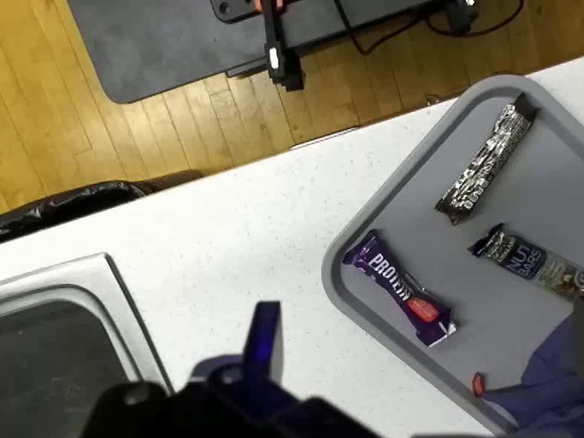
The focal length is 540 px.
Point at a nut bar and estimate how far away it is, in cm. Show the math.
Pixel: (543, 260)
Edge pixels: (535, 283), (550, 251)
Apparent size = √((550 - 535)² + (283 - 251)²) = 35 px
Real size ≈ 3.7 cm
Distance = focal length · real size / apparent size = 540 · 3.7 / 35 = 57.1 cm
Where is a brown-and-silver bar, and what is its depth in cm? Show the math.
Pixel: (489, 163)
Edge pixels: (448, 216), (528, 102)
Apparent size = √((528 - 448)² + (216 - 102)²) = 139 px
Real size ≈ 13.1 cm
Distance = focal length · real size / apparent size = 540 · 13.1 / 139 = 50.9 cm
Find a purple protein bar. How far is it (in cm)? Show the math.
Pixel: (403, 288)
Edge pixels: (356, 243), (446, 336)
Apparent size = √((446 - 356)² + (336 - 243)²) = 129 px
Real size ≈ 14.2 cm
Distance = focal length · real size / apparent size = 540 · 14.2 / 129 = 59.4 cm
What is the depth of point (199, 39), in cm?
56.3
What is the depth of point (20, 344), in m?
0.651
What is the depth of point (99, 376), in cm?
66.1
